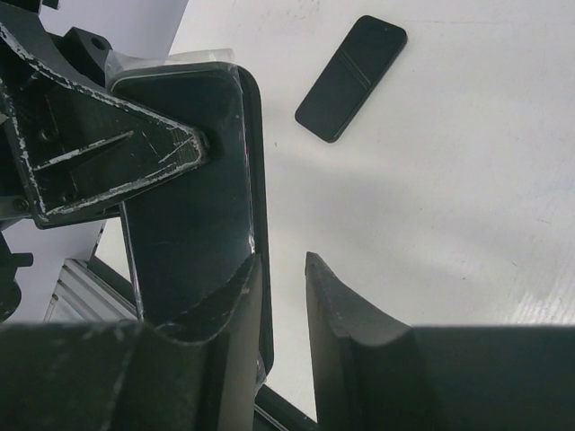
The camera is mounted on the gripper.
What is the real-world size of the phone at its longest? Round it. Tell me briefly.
The longest measurement of the phone is around 14 centimeters.

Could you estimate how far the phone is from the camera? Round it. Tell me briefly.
Seen from the camera, the phone lies at a depth of 39 centimeters.

